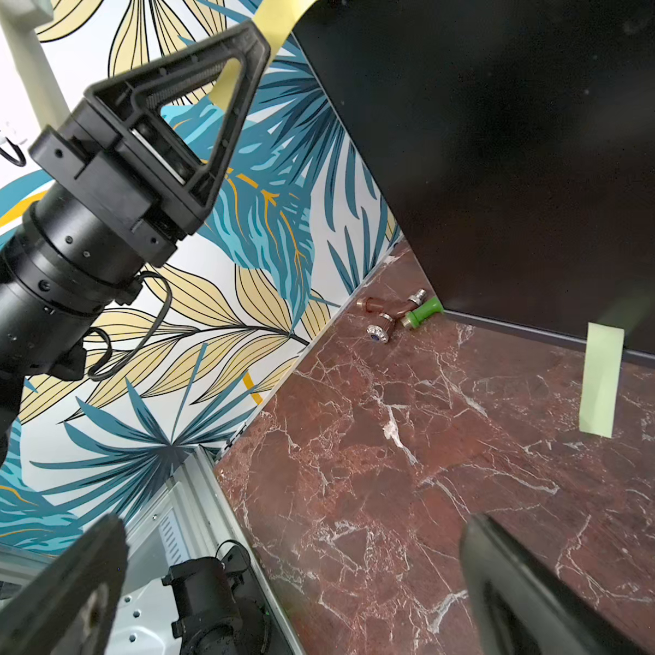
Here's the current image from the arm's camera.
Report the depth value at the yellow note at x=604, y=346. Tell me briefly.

Estimated at 25.5 centimetres.

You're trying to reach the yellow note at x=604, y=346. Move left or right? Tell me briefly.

That's right.

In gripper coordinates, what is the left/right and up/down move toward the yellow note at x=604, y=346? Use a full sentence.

It's 21.5 centimetres to the right and 4.1 centimetres down in the gripper's frame.

